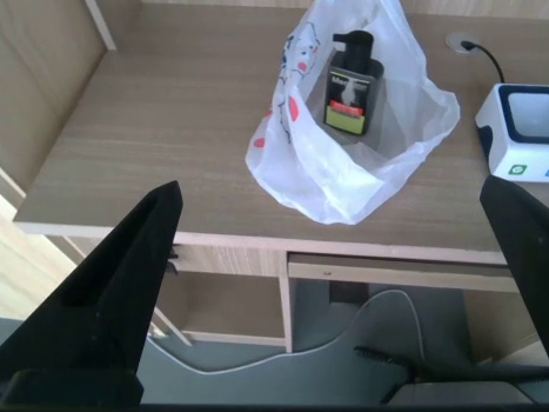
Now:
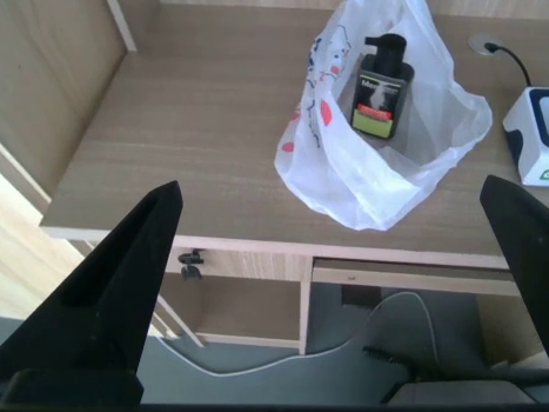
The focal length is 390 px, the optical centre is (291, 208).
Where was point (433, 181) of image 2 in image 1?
[401, 176]
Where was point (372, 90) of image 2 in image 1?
[342, 86]
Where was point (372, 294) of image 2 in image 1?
[359, 291]
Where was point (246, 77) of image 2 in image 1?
[223, 74]
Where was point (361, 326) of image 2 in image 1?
[348, 324]
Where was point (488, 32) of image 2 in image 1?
[465, 30]
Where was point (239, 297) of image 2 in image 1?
[225, 295]
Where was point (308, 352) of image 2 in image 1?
[295, 350]
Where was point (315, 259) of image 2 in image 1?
[289, 254]
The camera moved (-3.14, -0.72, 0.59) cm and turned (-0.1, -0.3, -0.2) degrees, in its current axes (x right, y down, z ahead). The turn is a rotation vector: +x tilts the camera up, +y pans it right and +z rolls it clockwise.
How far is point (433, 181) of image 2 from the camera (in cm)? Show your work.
Match in image 1: (401, 176)
Lens distortion: small
Without the rotation = (401, 176) rotated by (0.1, 0.3, 0.2) degrees = (403, 176)
Disparity in x = 403 - 433 = -30 px
Pixels from centre = 403 - 291 = 112 px
Depth = (focal length · move right - pixels from centre · move ahead) / disparity = (390 · (-3.14) - 112 · 0.59) / (-30) = (-1224.6 - 66.08) / (-30) = -1290.68 / (-30) = 43.0 cm
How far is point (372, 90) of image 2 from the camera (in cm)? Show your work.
Match in image 1: (342, 86)
Lens distortion: small
Without the rotation = (342, 86) rotated by (0.1, 0.3, 0.2) degrees = (345, 85)
Disparity in x = 345 - 372 = -27 px
Pixels from centre = 345 - 291 = 54 px
Depth = (focal length · move right - pixels from centre · move ahead) / disparity = (390 · (-3.14) - 54 · 0.59) / (-27) = (-1224.6 - 31.86) / (-27) = -1256.46 / (-27) = 46.5 cm
